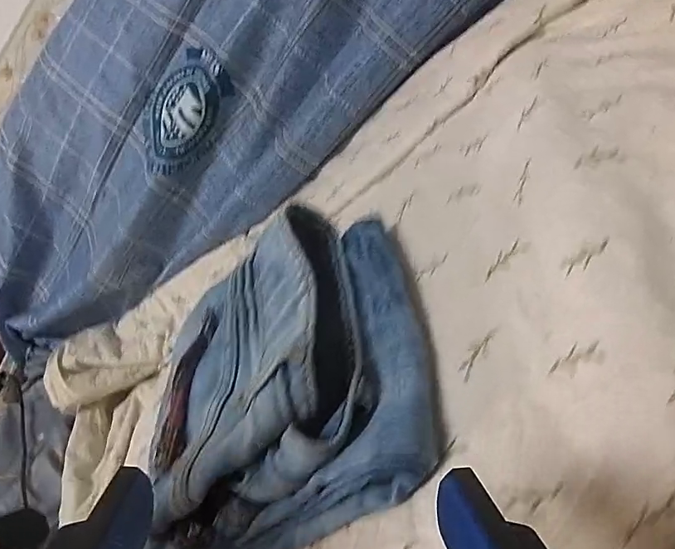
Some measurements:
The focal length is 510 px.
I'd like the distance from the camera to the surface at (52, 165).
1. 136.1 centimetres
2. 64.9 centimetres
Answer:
2.
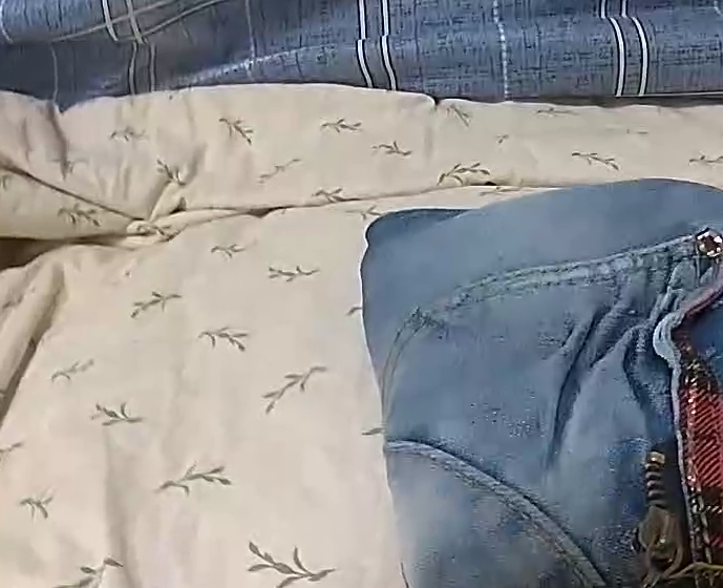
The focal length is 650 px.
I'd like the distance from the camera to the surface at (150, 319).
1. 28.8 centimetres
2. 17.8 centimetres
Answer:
1.
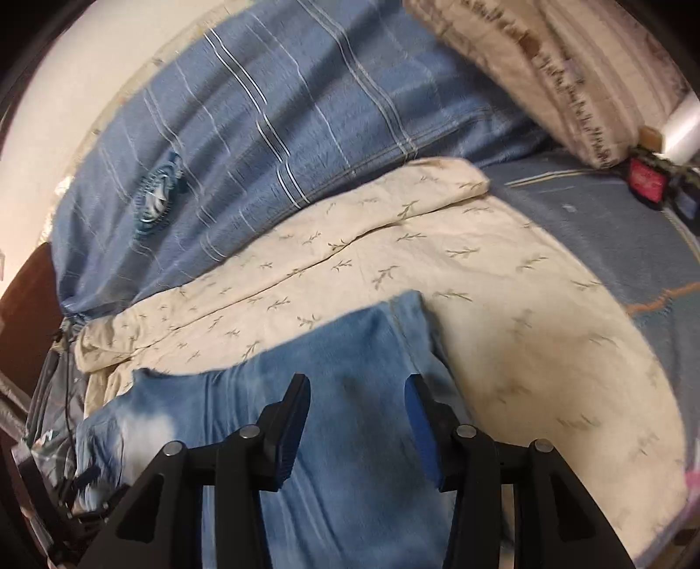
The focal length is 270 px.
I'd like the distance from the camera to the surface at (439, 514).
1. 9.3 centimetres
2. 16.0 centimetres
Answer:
1.
